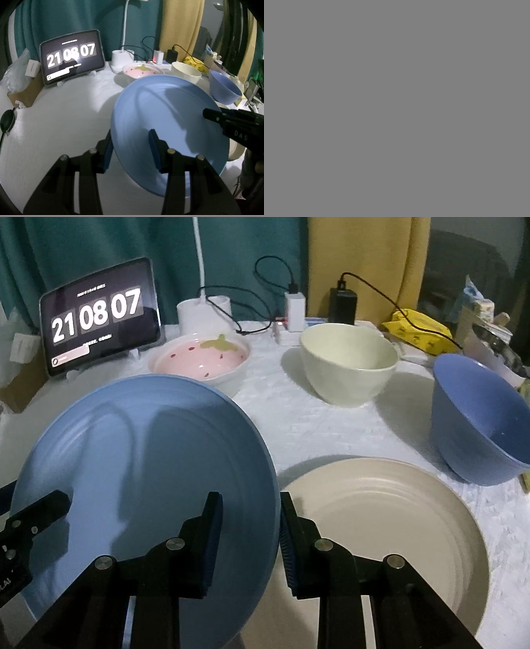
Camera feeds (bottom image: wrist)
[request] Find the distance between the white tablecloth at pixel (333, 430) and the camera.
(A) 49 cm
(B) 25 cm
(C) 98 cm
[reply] (B) 25 cm
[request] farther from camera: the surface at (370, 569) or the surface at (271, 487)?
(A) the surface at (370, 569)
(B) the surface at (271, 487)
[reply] (B) the surface at (271, 487)
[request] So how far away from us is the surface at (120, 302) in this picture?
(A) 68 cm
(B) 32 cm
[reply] (B) 32 cm
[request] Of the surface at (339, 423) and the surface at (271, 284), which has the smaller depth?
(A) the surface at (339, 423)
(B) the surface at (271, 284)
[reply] (A) the surface at (339, 423)
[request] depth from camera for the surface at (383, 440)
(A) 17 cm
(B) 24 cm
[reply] (B) 24 cm
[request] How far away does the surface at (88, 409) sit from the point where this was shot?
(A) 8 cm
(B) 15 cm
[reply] (B) 15 cm
